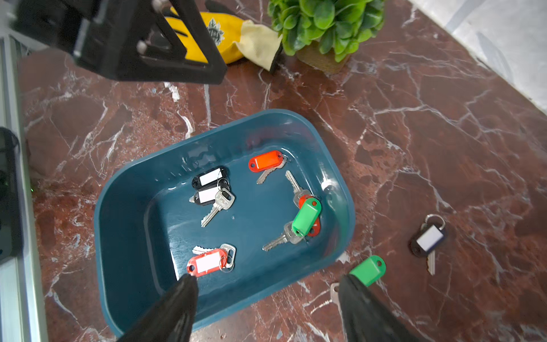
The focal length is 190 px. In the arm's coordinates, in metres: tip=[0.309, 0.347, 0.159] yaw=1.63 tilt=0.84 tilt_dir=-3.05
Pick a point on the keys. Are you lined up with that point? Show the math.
Keys: pixel (217, 204)
Going straight down, the gripper lands at: (273, 265)
Gap right in the picture ≈ -0.072 m
Gap up in the picture ≈ 0.068 m
Picture right, in the arm's axes = (cos(yaw), sin(yaw)) = (cos(1.63), sin(1.63)) = (-0.059, 0.998)
Picture up, in the arm's axes = (-sin(yaw), cos(yaw)) = (-0.998, -0.059)
Move = gap right × picture right + gap up × picture up = -0.072 × (-0.059, 0.998) + 0.068 × (-0.998, -0.059) = (-0.064, -0.076) m
New position = tip + move = (0.309, 0.347) + (-0.064, -0.076) = (0.245, 0.271) m
Distance to move = √((-0.064)² + (-0.076)²) = 0.099 m
Lined up (within 0.02 m)? 0.099 ≥ 0.02, so no
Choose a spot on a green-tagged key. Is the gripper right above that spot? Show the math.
Green-tagged key: pixel (368, 270)
Going straight down, the gripper lands at: (273, 265)
Gap right in the picture ≈ 0.112 m
Gap up in the picture ≈ -0.005 m
Picture right, in the arm's axes = (cos(yaw), sin(yaw)) = (cos(1.63), sin(1.63)) = (-0.059, 0.998)
Picture up, in the arm's axes = (-sin(yaw), cos(yaw)) = (-0.998, -0.059)
Move = gap right × picture right + gap up × picture up = 0.112 × (-0.059, 0.998) + (-0.005) × (-0.998, -0.059) = (-0.002, 0.112) m
New position = tip + move = (0.309, 0.347) + (-0.002, 0.112) = (0.307, 0.459) m
Distance to move = √((-0.002)² + 0.112²) = 0.112 m
Lined up (within 0.02 m)? 0.112 ≥ 0.02, so no
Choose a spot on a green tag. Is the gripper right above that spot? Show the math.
Green tag: pixel (306, 216)
Going straight down, the gripper lands at: (273, 265)
Gap right in the picture ≈ 0.042 m
Gap up in the picture ≈ 0.053 m
Picture right, in the arm's axes = (cos(yaw), sin(yaw)) = (cos(1.63), sin(1.63)) = (-0.059, 0.998)
Picture up, in the arm's axes = (-sin(yaw), cos(yaw)) = (-0.998, -0.059)
Move = gap right × picture right + gap up × picture up = 0.042 × (-0.059, 0.998) + 0.053 × (-0.998, -0.059) = (-0.055, 0.039) m
New position = tip + move = (0.309, 0.347) + (-0.055, 0.039) = (0.254, 0.386) m
Distance to move = √((-0.055)² + 0.039²) = 0.067 m
Lined up (within 0.02 m)? 0.067 ≥ 0.02, so no
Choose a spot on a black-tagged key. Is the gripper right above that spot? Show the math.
Black-tagged key: pixel (429, 238)
Going straight down, the gripper lands at: (273, 265)
Gap right in the picture ≈ 0.188 m
Gap up in the picture ≈ 0.029 m
Picture right, in the arm's axes = (cos(yaw), sin(yaw)) = (cos(1.63), sin(1.63)) = (-0.059, 0.998)
Picture up, in the arm's axes = (-sin(yaw), cos(yaw)) = (-0.998, -0.059)
Move = gap right × picture right + gap up × picture up = 0.188 × (-0.059, 0.998) + 0.029 × (-0.998, -0.059) = (-0.040, 0.186) m
New position = tip + move = (0.309, 0.347) + (-0.040, 0.186) = (0.269, 0.533) m
Distance to move = √((-0.040)² + 0.186²) = 0.190 m
Lined up (within 0.02 m)? 0.190 ≥ 0.02, so no
